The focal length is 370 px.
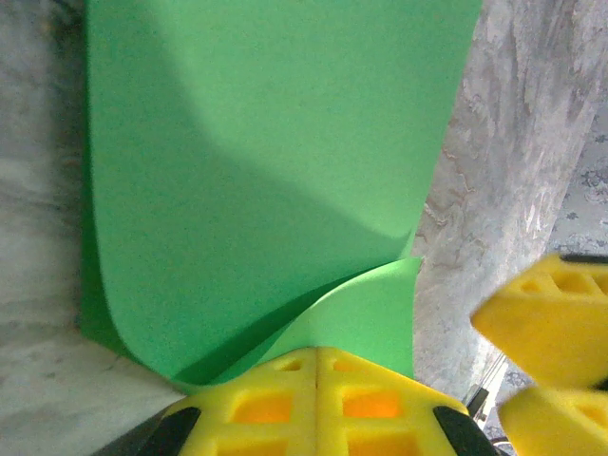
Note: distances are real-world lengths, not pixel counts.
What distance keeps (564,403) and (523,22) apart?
0.137m

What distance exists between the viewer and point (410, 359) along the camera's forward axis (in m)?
0.133

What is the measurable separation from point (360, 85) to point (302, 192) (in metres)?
0.025

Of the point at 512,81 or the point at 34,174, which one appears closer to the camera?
the point at 34,174

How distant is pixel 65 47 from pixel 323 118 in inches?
1.71

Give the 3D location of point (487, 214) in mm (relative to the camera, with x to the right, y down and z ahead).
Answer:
(94, -8, 195)

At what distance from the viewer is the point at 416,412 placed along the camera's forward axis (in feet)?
0.200

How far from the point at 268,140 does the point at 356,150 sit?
0.089ft

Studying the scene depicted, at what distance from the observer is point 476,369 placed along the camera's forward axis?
13.85 inches

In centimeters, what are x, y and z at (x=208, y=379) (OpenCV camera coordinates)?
(-1.8, 2.8, 6.8)

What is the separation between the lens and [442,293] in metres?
0.176

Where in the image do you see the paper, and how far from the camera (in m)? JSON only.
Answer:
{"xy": [266, 171], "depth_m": 0.064}

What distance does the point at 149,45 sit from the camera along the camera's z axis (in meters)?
0.043

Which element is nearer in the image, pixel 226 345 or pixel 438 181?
pixel 226 345

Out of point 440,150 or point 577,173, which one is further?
point 577,173

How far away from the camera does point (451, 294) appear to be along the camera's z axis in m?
0.189

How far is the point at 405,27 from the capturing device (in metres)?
0.082

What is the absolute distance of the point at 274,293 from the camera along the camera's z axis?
2.97 inches
